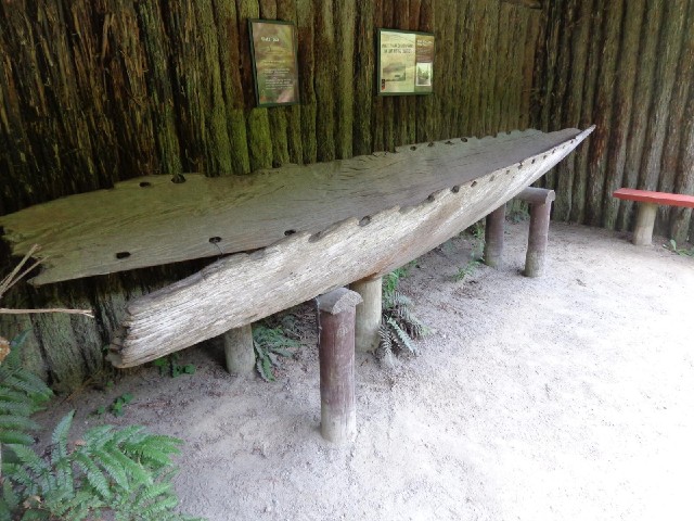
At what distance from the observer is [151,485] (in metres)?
1.90

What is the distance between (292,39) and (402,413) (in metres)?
2.66

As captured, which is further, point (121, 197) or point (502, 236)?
point (502, 236)

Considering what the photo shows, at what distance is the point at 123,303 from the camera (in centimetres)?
306

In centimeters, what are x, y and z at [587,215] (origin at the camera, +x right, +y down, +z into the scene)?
(322, -60, 648)

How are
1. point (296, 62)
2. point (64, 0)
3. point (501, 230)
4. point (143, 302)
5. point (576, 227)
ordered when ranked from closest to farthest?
point (143, 302) < point (64, 0) < point (296, 62) < point (501, 230) < point (576, 227)

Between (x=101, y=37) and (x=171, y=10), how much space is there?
45 cm

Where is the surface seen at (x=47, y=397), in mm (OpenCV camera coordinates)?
(-1571, 719, 2529)

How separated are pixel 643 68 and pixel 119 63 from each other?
5.69 metres

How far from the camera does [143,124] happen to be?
2863 mm

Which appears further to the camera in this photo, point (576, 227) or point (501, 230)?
point (576, 227)

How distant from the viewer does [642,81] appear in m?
5.69

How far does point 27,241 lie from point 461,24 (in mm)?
4499

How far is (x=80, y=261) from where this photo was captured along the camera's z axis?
230 cm

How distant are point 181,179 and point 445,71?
321cm

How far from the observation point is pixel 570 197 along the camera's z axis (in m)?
6.57

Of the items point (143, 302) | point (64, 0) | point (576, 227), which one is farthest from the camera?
point (576, 227)

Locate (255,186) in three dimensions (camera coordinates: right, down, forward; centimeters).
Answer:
(-61, -50, 322)

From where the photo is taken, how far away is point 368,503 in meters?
2.29

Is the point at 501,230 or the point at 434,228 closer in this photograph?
the point at 434,228

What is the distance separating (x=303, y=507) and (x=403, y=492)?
1.61 feet

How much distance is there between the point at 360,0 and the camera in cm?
389

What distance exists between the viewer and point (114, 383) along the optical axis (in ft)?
10.2
